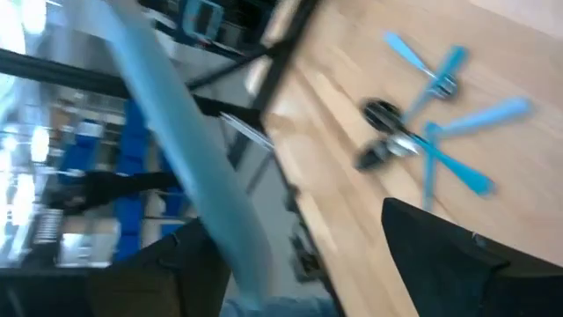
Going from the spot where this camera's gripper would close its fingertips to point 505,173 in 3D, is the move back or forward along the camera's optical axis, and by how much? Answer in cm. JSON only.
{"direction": "forward", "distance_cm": 17.6}

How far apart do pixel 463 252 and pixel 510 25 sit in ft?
1.136

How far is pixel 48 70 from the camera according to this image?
1.751 ft

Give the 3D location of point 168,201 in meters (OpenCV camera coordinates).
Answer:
(-1.519, 0.537, 3.773)

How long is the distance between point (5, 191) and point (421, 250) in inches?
194.91

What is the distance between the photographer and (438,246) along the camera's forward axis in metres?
0.074

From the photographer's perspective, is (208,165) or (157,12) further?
(157,12)

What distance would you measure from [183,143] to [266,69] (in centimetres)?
70.0

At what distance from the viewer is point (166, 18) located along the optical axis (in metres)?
2.435

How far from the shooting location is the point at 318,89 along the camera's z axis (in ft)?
1.893

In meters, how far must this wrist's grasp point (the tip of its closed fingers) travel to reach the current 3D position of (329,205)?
0.407

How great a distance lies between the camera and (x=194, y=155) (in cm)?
7.6

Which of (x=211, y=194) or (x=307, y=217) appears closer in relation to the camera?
(x=211, y=194)

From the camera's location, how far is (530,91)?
27.6cm

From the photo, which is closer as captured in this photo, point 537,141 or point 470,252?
point 470,252

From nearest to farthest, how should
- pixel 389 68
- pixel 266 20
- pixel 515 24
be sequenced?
pixel 515 24 → pixel 389 68 → pixel 266 20

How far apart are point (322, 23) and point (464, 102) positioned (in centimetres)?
36.5

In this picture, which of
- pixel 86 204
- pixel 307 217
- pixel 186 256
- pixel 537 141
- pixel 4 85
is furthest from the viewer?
pixel 4 85

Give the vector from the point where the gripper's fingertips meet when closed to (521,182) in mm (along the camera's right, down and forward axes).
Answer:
(220, 3, 164)

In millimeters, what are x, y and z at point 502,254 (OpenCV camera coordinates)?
(50, 21, 64)

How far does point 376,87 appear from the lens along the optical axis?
444 mm

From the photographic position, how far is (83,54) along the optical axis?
4.169 metres

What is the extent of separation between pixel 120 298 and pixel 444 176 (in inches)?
14.41

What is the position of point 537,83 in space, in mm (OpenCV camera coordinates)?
(245, -75, 272)

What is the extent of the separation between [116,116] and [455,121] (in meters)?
4.184

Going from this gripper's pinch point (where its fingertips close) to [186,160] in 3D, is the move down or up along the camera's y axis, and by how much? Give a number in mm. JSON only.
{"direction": "up", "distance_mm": 18}

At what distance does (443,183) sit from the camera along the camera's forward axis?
1.104ft
